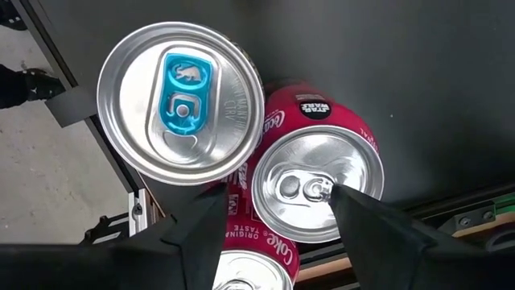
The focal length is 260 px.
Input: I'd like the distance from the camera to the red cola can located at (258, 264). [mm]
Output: 124
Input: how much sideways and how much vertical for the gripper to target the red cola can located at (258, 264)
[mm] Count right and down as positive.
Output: [-10, 40]
